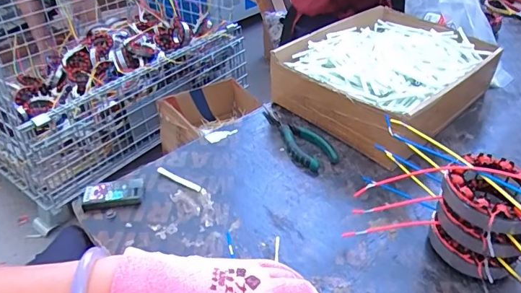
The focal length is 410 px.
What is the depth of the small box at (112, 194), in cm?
50.0
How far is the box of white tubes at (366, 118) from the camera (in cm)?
69.3
